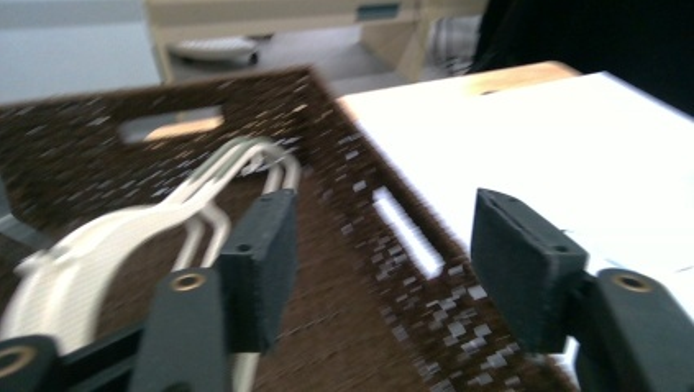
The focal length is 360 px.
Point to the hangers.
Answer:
(122, 237)

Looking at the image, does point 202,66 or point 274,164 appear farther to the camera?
point 202,66

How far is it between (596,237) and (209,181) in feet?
1.270

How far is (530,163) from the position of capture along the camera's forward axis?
17.90 inches

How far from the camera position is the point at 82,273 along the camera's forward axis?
0.557 feet

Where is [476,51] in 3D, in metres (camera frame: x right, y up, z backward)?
(0.568, 0.634, -1.557)

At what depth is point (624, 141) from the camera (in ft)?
1.679

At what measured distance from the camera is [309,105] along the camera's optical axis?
347mm

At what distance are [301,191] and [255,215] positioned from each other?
286 mm

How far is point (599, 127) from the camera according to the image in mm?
535

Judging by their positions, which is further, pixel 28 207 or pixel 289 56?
pixel 289 56

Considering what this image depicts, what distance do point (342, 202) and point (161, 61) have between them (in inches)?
49.34

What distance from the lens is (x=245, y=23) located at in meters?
1.329

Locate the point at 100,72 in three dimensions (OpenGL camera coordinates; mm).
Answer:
(-820, 410, -1173)

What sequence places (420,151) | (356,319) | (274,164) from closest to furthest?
(356,319), (274,164), (420,151)

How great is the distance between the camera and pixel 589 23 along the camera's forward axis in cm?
117.4

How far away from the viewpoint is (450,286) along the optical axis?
8.03 inches

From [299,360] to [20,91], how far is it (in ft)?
4.470
